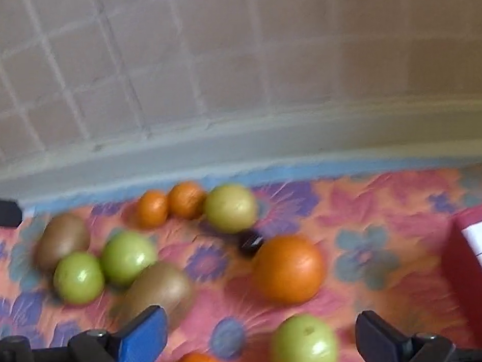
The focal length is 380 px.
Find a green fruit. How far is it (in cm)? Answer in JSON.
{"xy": [305, 344], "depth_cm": 23.1}
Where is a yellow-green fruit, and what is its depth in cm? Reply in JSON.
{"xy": [231, 206], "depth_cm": 33.2}
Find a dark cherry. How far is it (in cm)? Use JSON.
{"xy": [245, 243], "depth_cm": 32.4}
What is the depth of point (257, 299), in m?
0.30
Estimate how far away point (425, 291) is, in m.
0.28
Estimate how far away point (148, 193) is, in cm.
36.0
